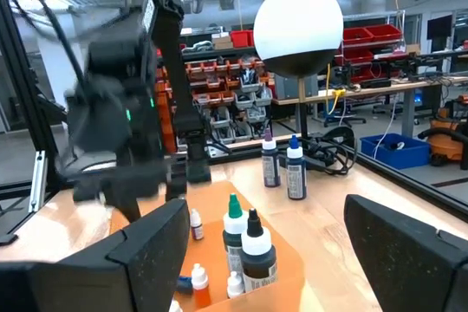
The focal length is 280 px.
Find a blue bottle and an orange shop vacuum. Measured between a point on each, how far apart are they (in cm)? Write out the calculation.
Blue bottle: at (295, 152), depth ≈ 49.1 cm
Orange shop vacuum: at (457, 134), depth ≈ 232.6 cm
Gap across the image ≈ 171.6 cm
Depth gap = 232.6 − 49.1 = 183.5 cm
Distance = √(gap across the image² + depth gap²) = √(171.6² + 183.5²) = 251.2 cm
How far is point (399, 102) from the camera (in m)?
3.772
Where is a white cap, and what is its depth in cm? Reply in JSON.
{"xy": [200, 281], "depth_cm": 29.9}
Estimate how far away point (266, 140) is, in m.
0.563
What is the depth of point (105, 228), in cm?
49.3
